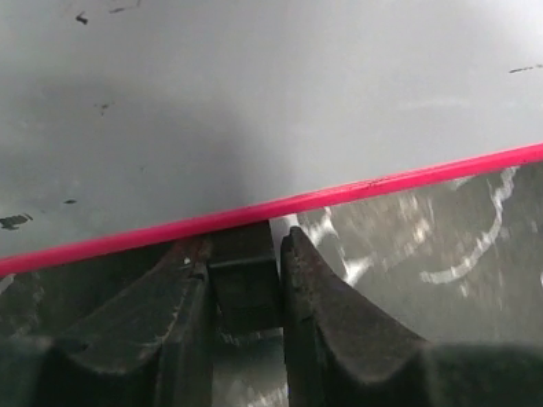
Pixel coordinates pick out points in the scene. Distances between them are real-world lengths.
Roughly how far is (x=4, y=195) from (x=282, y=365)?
0.264ft

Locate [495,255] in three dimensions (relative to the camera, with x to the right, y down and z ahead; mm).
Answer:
(59, 13, 160)

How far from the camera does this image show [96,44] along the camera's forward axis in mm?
114

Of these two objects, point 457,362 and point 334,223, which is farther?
point 334,223

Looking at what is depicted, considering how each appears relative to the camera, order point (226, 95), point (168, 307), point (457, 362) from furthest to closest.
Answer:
point (226, 95) > point (168, 307) > point (457, 362)

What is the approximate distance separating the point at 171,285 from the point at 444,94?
67mm

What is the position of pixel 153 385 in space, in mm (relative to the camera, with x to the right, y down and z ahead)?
(-13, 19, 64)

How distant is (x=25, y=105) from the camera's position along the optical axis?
0.120 metres

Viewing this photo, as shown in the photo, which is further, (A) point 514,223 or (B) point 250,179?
(A) point 514,223

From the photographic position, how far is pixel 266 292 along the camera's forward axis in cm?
13.6

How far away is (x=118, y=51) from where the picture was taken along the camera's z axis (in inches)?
4.51

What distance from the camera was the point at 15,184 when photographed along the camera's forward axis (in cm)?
12.8

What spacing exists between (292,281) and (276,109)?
0.036 metres

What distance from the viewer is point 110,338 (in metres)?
0.080

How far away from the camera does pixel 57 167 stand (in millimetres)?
126

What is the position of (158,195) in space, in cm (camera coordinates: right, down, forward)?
(-2.5, -0.2, 13.0)

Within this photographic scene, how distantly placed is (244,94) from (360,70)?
0.024 meters

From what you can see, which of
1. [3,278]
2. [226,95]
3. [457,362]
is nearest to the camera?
[457,362]

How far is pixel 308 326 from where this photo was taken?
8.7 cm

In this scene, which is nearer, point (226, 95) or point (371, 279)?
point (226, 95)

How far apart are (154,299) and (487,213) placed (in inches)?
3.86

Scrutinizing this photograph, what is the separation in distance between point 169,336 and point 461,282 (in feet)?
0.332

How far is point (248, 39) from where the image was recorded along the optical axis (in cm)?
11.4
